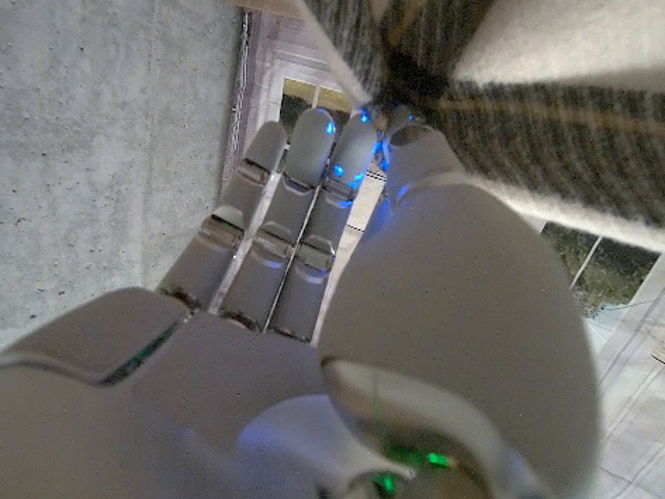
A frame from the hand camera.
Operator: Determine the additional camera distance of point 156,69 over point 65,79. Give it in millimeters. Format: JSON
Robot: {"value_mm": 124}
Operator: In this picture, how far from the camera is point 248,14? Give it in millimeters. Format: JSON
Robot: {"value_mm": 670}
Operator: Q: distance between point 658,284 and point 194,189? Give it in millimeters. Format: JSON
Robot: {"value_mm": 908}
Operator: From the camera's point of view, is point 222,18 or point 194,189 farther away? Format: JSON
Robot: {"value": "point 194,189"}
